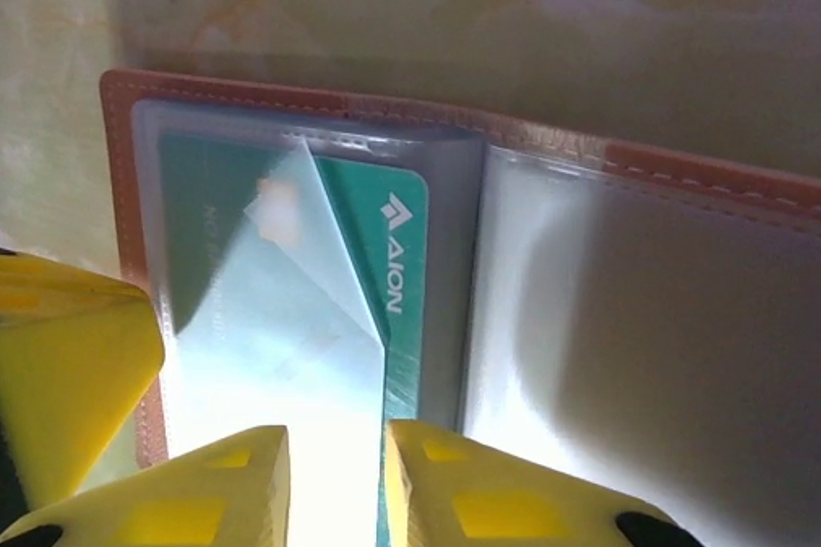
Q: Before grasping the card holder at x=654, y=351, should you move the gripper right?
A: yes
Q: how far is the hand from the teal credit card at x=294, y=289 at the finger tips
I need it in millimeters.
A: About 27 mm.
